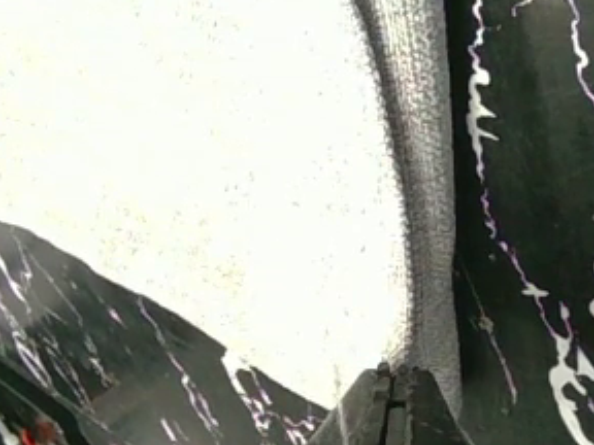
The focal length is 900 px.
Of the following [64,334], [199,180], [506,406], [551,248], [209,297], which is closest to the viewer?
[551,248]

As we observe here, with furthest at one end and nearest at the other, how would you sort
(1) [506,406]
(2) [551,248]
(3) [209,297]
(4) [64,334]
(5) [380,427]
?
(4) [64,334]
(3) [209,297]
(1) [506,406]
(2) [551,248]
(5) [380,427]

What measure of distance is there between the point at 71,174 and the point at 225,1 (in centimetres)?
9.5

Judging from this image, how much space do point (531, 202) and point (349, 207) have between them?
3.6 centimetres

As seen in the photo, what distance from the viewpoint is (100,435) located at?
18.01 inches

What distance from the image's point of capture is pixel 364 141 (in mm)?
151

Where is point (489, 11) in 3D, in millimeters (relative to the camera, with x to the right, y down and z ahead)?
(27, -30, 126)

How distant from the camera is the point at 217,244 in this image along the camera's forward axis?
0.207 m

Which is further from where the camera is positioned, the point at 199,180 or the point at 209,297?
the point at 209,297

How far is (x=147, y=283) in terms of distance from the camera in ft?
0.790

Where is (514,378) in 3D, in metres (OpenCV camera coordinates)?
(0.042, 0.030, 0.166)

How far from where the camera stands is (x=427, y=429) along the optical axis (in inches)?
4.27

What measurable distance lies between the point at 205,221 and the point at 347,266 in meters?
0.047

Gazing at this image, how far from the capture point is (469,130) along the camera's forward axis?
0.141 meters

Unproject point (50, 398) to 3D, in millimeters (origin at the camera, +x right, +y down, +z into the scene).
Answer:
(-127, 93, 489)

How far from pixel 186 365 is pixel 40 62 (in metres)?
0.116

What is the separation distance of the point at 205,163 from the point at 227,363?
0.309ft

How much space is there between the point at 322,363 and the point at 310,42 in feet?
0.250

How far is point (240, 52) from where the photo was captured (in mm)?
167

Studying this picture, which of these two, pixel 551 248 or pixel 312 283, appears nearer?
pixel 551 248

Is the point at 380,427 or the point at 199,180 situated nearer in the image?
the point at 380,427

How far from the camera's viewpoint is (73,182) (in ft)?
0.796

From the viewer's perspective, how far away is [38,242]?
34.3cm
